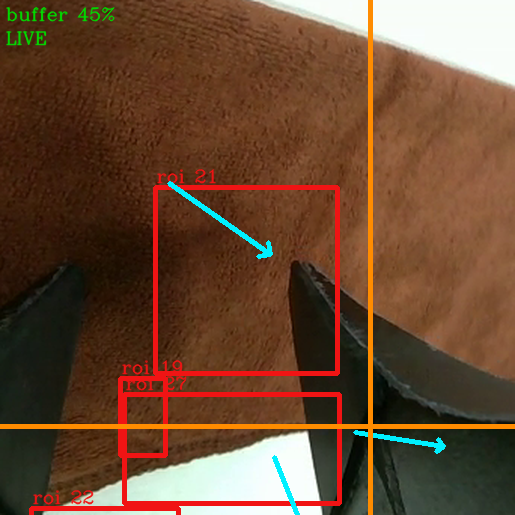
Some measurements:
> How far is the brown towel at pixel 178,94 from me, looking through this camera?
Roughly 14.1 centimetres.
